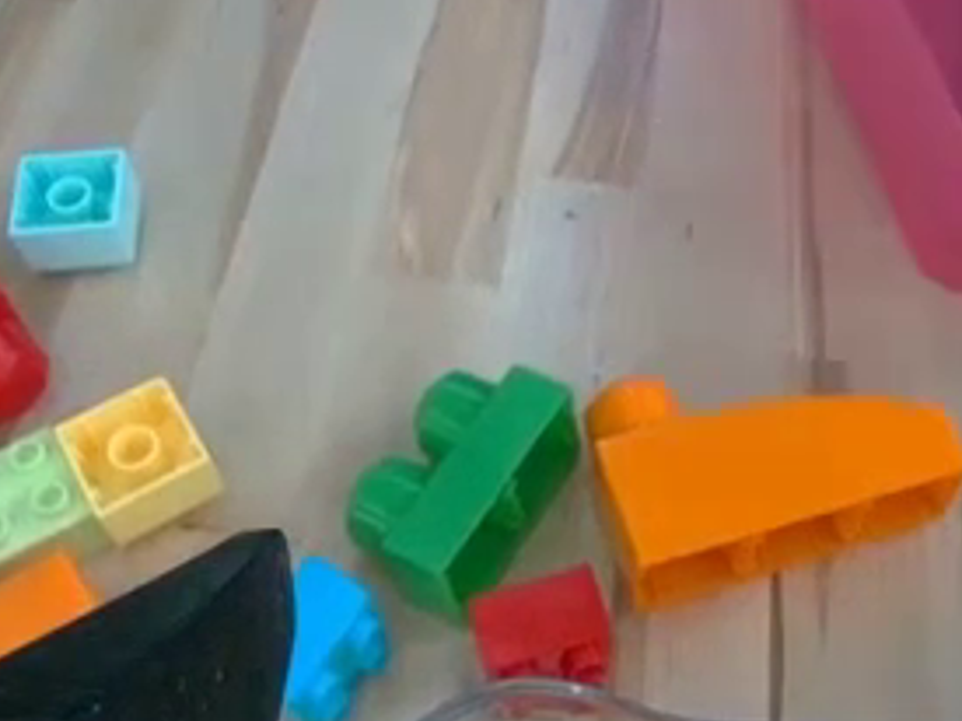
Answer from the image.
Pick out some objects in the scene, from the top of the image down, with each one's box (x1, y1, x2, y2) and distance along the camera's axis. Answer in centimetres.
light blue toy block: [7, 150, 143, 273], 34.8 cm
green toy block: [346, 368, 581, 623], 28.7 cm
yellow toy block: [56, 378, 224, 546], 30.6 cm
red toy block: [469, 564, 616, 686], 27.5 cm

